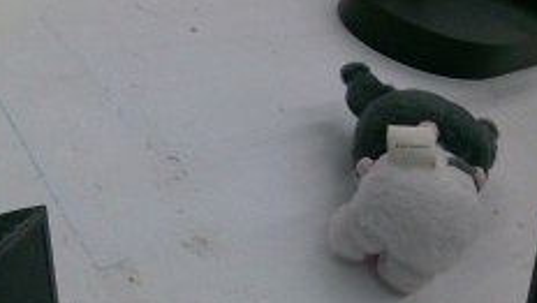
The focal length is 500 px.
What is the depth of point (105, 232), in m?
0.21
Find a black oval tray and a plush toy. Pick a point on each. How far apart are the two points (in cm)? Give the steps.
Black oval tray: pixel (464, 17), depth: about 48.3 cm
Plush toy: pixel (406, 223), depth: about 18.6 cm
Gap in the image plane: about 24.2 cm
Depth gap = 48.3 - 18.6 = 29.7 cm
Straight-line distance = sqrt(gap in the image plane^2 + depth gap^2) = sqrt(24.2^2 + 29.7^2) = 38.3 cm
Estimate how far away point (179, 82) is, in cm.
30.1
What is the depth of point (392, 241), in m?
0.19
